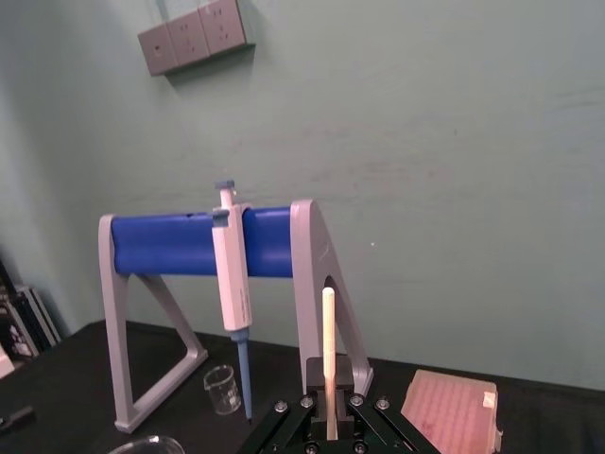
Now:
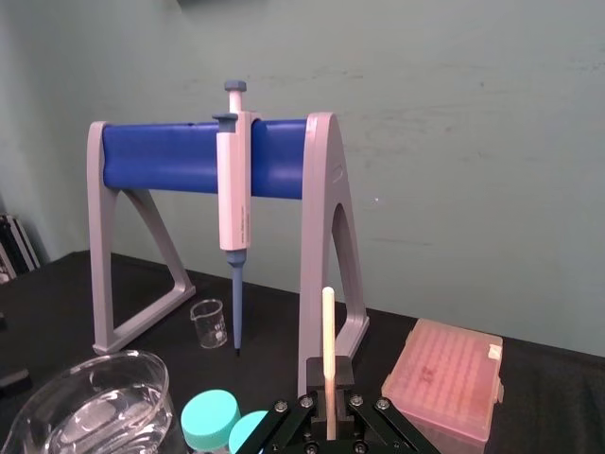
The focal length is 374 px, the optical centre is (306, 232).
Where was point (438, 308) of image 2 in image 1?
[445, 343]
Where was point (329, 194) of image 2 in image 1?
[317, 270]
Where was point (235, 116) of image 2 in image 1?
[227, 212]
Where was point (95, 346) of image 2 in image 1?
[117, 423]
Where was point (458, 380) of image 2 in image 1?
[457, 432]
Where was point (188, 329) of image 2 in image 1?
[203, 396]
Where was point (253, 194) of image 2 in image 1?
[250, 274]
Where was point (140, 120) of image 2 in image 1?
[143, 188]
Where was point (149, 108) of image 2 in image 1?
[151, 177]
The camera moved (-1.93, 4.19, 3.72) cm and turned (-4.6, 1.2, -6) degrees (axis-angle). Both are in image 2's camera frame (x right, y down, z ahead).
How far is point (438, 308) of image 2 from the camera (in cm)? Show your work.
Match in image 1: (445, 343)
Lens distortion: small
With the camera's turn undone = (445, 343) rotated by (4.6, -1.2, 6) degrees = (423, 323)
Disparity in x = 423 - 438 = -15 px
Pixels from centre = 423 - 306 = 117 px
Depth = (focal length × move right - pixels from centre × move ahead) / disparity = (374 × (-1.93) - 117 × 3.72) / (-15) = (-721.82 - 435.24) / (-15) = -1157.06 / (-15) = 77.1 cm
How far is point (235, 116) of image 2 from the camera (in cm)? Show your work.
Match in image 1: (227, 212)
Lens distortion: small
With the camera's turn undone = (227, 212) rotated by (4.6, -1.2, 6) degrees = (222, 173)
Disparity in y = 173 - 116 = 57 px
Pixels from centre = 173 - 232 = -59 px
Depth = (focal length × move down - pixels from centre × move ahead) / disparity = (374 × 4.19 - (-59) × 3.72) / 57 = (1567.06 - (-219.48)) / 57 = 1786.54 / 57 = 31.3 cm
